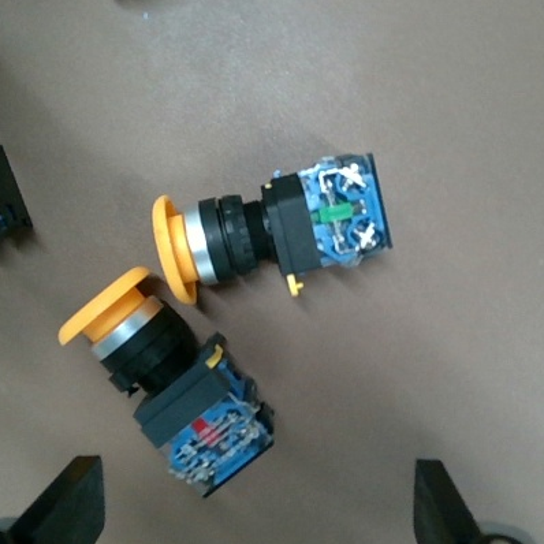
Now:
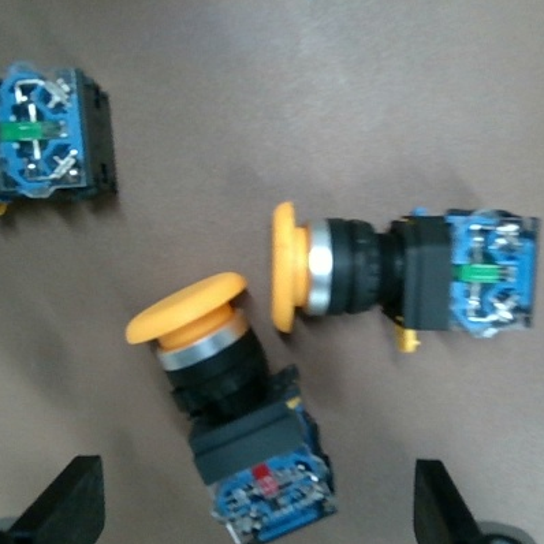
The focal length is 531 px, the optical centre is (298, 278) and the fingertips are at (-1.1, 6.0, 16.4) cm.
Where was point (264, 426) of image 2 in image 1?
[191, 387]
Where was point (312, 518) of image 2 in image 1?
[254, 455]
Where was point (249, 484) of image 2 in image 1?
[193, 438]
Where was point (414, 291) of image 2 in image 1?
[283, 242]
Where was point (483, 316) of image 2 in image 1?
[349, 248]
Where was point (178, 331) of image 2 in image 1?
[97, 325]
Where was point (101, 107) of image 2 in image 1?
out of view
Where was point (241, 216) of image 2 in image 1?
[140, 218]
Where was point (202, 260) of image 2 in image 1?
[119, 263]
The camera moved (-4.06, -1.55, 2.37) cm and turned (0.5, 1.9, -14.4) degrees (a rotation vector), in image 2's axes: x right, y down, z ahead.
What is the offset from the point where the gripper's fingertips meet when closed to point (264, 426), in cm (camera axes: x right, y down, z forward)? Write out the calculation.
Match in image 1: (191, 387)
Lens distortion: small
Without the rotation = (191, 387) rotated by (-0.5, -1.9, 14.4) degrees = (148, 360)
Parallax in x = 148 − 264 = -116 px
Pixels from centre = 148 − 298 = -150 px
Depth = (focal length × move right − pixels from centre × move ahead) / parallax = (531 × (-4.06) − (-150) × 2.37) / (-116) = (-2155.86 − (-355.5)) / (-116) = -1800.36 / (-116) = 15.5 cm
Right of the camera = (x − centre x) × depth / focal length = (264 − 298) × 15.5 / 531 = -1.0 cm
Down from the camera = (y − centre y) × depth / focal length = (426 − 278) × 15.5 / 531 = 4.3 cm
Offset = (right, down, depth) − fingertips = (-1.0, 4.3, 15.5) − (-1.1, 6.0, 16.4) = (0.1, -1.7, -0.9) cm
If I closed now, would that point be between the fingertips? maybe
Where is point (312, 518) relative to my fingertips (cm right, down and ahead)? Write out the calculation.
Match in image 1: (254, 455)
Lens distortion: small
Without the rotation = (254, 455) rotated by (-0.5, -1.9, 14.4) degrees = (193, 442)
Parallax in x = 193 − 312 = -119 px
Pixels from centre = 193 − 298 = -105 px
Depth = (focal length × move right − pixels from centre × move ahead) / parallax = (531 × (-4.06) − (-105) × 2.37) / (-119) = (-2155.86 − (-248.85)) / (-119) = -1907.01 / (-119) = 16.0 cm
Right of the camera = (x − centre x) × depth / focal length = (312 − 298) × 16.0 / 531 = 0.4 cm
Down from the camera = (y − centre y) × depth / focal length = (518 − 278) × 16.0 / 531 = 7.2 cm
Offset = (right, down, depth) − fingertips = (0.4, 7.2, 16.0) − (-1.1, 6.0, 16.4) = (1.5, 1.2, -0.4) cm
If I closed now, would that point be between the fingertips? maybe
